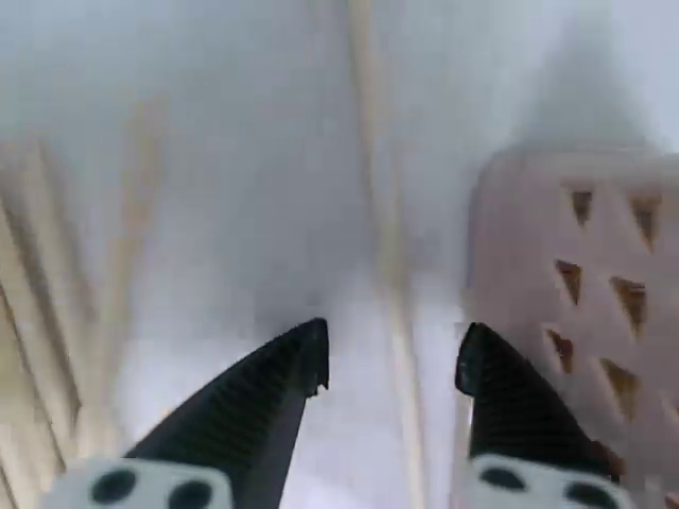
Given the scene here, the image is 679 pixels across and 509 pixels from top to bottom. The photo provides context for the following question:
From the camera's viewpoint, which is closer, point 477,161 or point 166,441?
point 166,441

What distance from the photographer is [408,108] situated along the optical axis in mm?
119

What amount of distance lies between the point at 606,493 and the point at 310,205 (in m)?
0.087

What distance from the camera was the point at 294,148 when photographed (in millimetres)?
119

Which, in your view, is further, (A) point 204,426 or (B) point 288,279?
(B) point 288,279

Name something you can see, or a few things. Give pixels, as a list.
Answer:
- basket wall (573, 266)
- single chopstick (371, 159)

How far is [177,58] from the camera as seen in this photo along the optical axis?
0.110 m

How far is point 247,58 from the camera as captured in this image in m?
0.111

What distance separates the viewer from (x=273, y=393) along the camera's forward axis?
0.101 meters

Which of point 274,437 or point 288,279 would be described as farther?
point 288,279

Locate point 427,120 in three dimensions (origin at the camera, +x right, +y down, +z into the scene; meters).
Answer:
(0.019, -0.034, 0.120)

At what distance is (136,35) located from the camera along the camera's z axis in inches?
4.26

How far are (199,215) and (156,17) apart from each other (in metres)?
0.046

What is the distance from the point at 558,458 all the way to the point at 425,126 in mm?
79

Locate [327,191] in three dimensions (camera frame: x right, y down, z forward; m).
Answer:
(-0.006, -0.017, 0.124)

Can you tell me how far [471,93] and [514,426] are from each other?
7.8cm

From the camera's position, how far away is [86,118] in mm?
114

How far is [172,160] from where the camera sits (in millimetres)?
119
